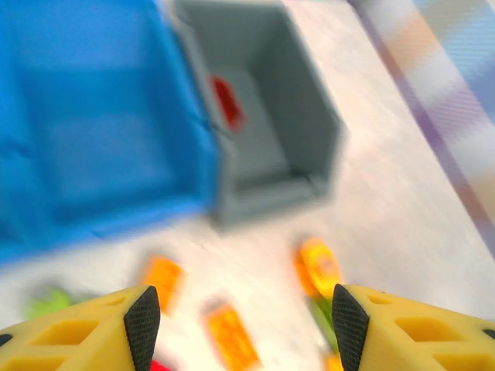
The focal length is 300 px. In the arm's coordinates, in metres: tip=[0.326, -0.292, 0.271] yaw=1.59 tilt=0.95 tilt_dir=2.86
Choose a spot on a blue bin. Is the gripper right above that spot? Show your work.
Blue bin: pixel (109, 150)
Where the gripper would land: (152, 320)
Gap right in the picture ~ -0.069 m
Gap up in the picture ~ 0.180 m
Picture right, in the arm's axes = (cos(yaw), sin(yaw)) = (cos(1.59), sin(1.59)) = (-0.019, 1.000)
Picture up, in the arm's axes = (-sin(yaw), cos(yaw)) = (-1.000, -0.019)
Move = gap right * picture right + gap up * picture up = -0.069 * (-0.019, 1.000) + 0.180 * (-1.000, -0.019) = (-0.179, -0.072) m
New position = tip + move = (0.326, -0.292) + (-0.179, -0.072) = (0.147, -0.364) m
Length of the move = sqrt((-0.179)**2 + (-0.072)**2) = 0.193 m
Lined up (within 0.02 m)? 0.193 >= 0.02, so no
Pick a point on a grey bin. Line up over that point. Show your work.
Grey bin: pixel (277, 162)
Where the gripper would land: (152, 320)
Gap right in the picture ~ 0.148 m
Gap up in the picture ~ 0.204 m
Picture right, in the arm's axes = (cos(yaw), sin(yaw)) = (cos(1.59), sin(1.59)) = (-0.019, 1.000)
Picture up, in the arm's axes = (-sin(yaw), cos(yaw)) = (-1.000, -0.019)
Move = gap right * picture right + gap up * picture up = 0.148 * (-0.019, 1.000) + 0.204 * (-1.000, -0.019) = (-0.207, 0.144) m
New position = tip + move = (0.326, -0.292) + (-0.207, 0.144) = (0.119, -0.148) m
Length of the move = sqrt((-0.207)**2 + 0.144**2) = 0.252 m
Lined up before moving (within 0.02 m)? 0.252 >= 0.02, so no
